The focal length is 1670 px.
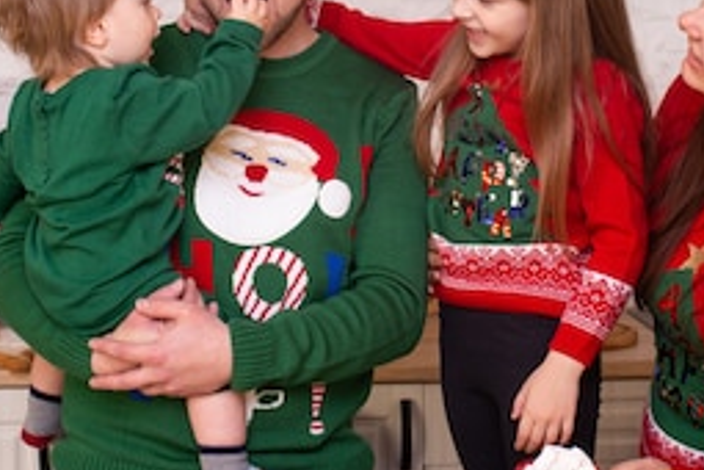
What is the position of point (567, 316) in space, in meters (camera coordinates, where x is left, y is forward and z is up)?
(-0.27, 2.07, -0.10)

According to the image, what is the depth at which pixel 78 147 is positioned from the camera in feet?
6.24

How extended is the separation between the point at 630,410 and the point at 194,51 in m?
1.26

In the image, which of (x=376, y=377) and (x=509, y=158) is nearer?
(x=509, y=158)

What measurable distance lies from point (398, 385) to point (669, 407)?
3.12 feet

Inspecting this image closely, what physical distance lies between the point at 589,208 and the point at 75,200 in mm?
635

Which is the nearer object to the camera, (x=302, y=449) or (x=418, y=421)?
(x=302, y=449)

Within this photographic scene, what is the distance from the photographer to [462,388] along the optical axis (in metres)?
2.25

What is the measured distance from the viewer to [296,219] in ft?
6.34

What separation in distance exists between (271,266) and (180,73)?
0.95 ft

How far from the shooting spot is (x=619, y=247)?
6.73ft

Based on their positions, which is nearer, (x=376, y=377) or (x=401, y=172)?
(x=401, y=172)

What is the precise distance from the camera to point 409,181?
2004mm

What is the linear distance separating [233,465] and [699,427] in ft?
1.80

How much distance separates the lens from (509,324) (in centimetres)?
219

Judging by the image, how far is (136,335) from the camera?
1838 millimetres

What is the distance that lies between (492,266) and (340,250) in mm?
301

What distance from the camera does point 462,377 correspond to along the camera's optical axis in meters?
2.25

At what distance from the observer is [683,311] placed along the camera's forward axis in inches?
75.9

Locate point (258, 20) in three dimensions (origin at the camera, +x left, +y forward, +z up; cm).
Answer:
(11, 193, 25)

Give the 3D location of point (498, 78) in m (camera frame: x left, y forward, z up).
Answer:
(-0.19, 2.18, 0.20)
